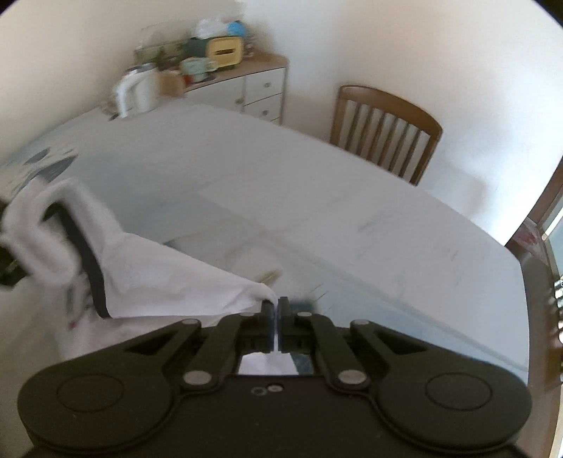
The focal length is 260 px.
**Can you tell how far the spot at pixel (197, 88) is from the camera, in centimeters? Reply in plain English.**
That's 67.9 centimetres.

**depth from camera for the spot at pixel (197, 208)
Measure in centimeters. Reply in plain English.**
Depth: 35.9 centimetres.

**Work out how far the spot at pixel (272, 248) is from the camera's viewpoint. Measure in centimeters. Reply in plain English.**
About 32.5 centimetres from the camera.

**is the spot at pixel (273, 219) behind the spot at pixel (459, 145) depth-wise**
Nope.

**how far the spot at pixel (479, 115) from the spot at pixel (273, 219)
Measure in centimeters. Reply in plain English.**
Straight line: 97.8 centimetres.

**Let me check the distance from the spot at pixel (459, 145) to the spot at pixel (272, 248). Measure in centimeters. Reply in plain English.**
99.7 centimetres

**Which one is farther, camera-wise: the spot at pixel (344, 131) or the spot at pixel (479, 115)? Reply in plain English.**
The spot at pixel (344, 131) is the farther one.

